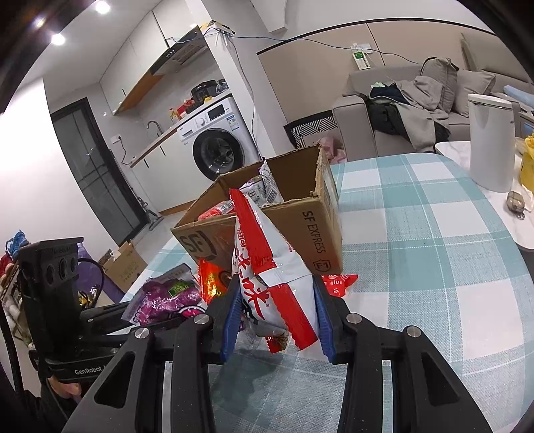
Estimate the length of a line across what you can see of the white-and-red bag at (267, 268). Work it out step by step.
Physical size ≈ 3.6 cm
Endpoints: (240, 278), (300, 257)
Apparent size = √((300 - 240)² + (278 - 257)²) = 64 px
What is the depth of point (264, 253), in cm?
11.0
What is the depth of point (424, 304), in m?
0.16
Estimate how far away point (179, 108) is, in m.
1.93
